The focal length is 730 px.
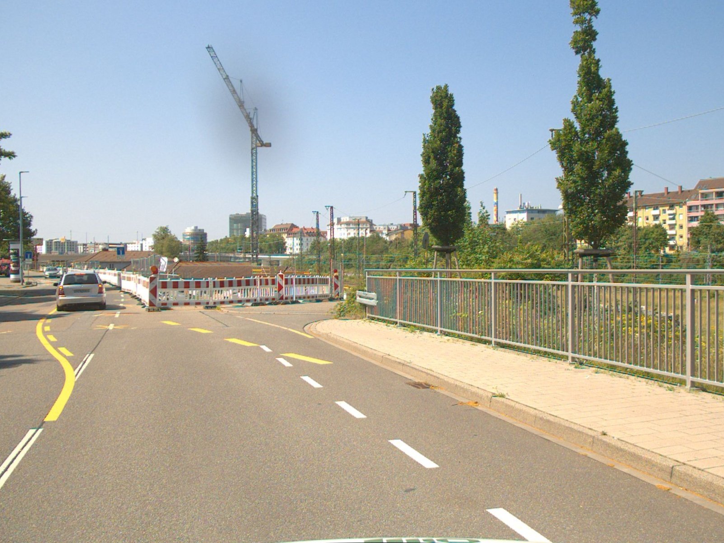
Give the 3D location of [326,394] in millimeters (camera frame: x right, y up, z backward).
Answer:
(-440, -1450, -9059)

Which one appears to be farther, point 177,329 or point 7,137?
point 7,137

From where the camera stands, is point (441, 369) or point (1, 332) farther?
point (1, 332)

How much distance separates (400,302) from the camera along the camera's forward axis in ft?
57.5

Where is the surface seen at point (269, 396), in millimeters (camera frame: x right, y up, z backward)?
(-1130, -1447, -8946)

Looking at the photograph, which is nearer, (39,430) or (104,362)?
(39,430)

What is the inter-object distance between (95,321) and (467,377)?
15.6 m

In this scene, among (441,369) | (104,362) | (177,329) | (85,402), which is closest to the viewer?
(85,402)

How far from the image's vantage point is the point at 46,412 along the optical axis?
8.19 m

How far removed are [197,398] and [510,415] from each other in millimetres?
3795

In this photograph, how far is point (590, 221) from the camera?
43.4 ft

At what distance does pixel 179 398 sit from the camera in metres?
8.73

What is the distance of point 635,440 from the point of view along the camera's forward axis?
5.99 metres

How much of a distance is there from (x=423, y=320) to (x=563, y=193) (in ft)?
14.5

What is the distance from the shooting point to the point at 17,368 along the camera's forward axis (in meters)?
11.7

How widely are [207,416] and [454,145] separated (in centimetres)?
1381

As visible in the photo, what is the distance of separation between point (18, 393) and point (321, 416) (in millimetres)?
4292

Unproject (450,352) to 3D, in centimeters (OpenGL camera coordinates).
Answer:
(146, -127, -1195)

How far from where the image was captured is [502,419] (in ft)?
24.9

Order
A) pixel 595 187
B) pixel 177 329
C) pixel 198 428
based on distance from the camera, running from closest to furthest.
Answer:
pixel 198 428 → pixel 595 187 → pixel 177 329

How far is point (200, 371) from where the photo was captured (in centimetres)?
1100

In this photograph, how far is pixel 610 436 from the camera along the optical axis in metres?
6.25

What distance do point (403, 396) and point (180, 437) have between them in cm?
303
